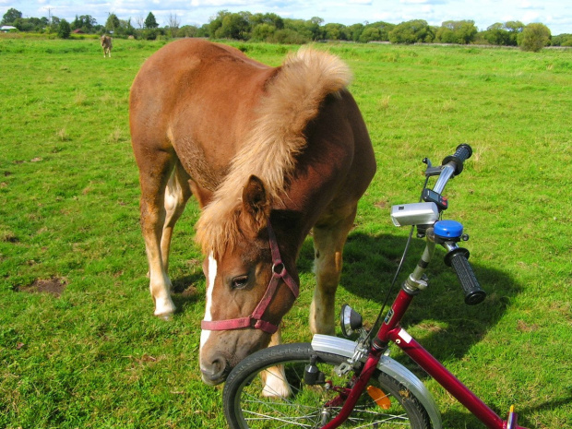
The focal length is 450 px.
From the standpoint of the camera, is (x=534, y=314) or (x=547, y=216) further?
(x=547, y=216)

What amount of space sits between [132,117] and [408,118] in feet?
28.1

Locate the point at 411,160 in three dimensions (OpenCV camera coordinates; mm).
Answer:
(2292, -990, 8102)

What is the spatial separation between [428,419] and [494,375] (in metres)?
1.43

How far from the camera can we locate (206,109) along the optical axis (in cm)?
348

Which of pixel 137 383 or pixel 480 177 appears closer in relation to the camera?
pixel 137 383

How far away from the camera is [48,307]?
383 cm

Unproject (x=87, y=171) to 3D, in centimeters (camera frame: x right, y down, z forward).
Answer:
(-333, -73, 746)

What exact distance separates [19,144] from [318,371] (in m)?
8.80

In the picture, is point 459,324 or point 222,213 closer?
point 222,213

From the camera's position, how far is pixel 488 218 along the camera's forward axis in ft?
19.2

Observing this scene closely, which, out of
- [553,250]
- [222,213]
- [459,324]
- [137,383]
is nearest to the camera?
[222,213]

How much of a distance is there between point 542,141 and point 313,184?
857 centimetres

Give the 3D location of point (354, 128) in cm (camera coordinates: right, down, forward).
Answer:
(47, -59, 305)

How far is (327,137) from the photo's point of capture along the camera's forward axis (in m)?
2.59

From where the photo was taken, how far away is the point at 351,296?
4230mm

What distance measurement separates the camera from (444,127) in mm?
10328

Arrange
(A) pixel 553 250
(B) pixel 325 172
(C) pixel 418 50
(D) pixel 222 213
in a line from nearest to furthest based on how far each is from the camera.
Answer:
(D) pixel 222 213, (B) pixel 325 172, (A) pixel 553 250, (C) pixel 418 50

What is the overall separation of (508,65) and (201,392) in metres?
26.2

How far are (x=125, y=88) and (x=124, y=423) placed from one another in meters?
14.0

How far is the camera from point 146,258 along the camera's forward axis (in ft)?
15.9

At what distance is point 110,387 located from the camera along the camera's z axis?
3055mm

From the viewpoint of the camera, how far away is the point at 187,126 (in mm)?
3541
